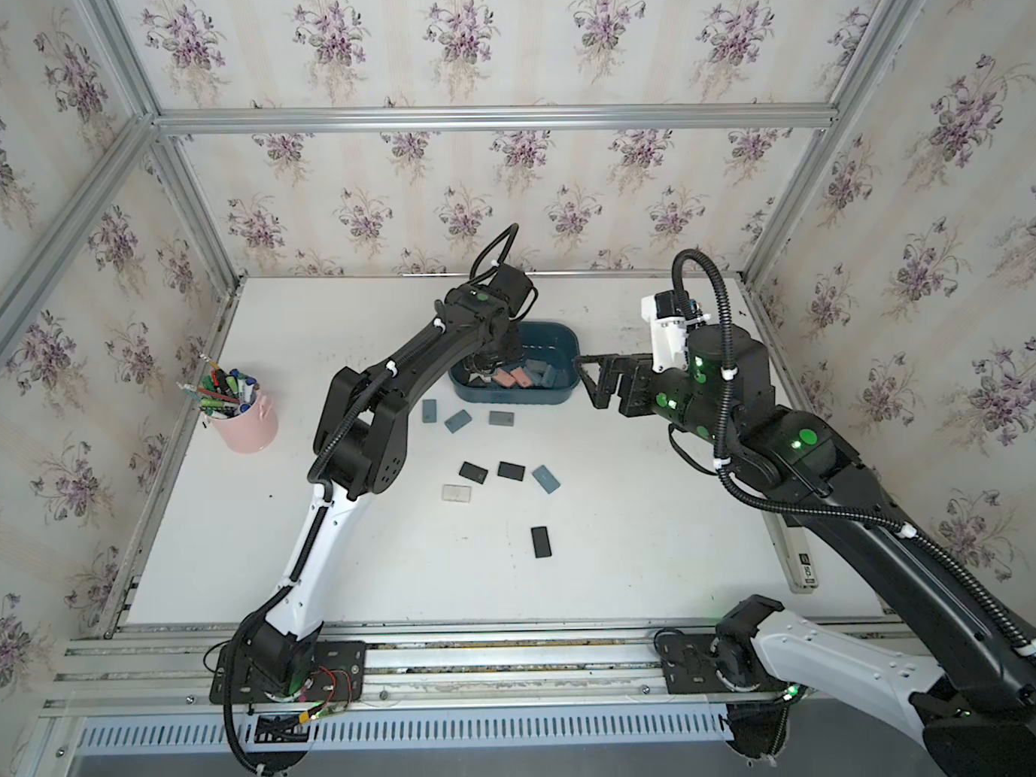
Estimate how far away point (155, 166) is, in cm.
98.4
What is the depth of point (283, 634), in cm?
63.3
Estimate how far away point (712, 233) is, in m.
1.19
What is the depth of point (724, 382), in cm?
49.1
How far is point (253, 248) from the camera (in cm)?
119.0
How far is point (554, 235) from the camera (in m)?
1.20
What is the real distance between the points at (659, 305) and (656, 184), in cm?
57.7
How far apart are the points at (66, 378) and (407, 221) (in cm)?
64.5
